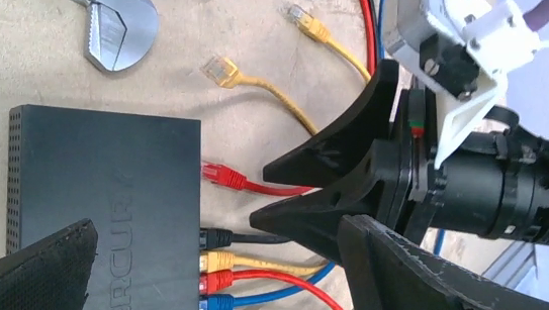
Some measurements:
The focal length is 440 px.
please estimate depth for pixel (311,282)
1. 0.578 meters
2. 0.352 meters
2. 0.352 meters

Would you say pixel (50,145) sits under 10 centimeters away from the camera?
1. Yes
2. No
2. No

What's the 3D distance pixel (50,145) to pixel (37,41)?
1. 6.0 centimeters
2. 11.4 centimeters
1. 6.0 centimeters

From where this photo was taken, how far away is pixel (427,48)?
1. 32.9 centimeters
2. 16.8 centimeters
2. 16.8 centimeters

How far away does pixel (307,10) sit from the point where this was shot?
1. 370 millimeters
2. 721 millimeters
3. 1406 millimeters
1. 370 millimeters

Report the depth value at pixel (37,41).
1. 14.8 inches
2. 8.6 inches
2. 8.6 inches

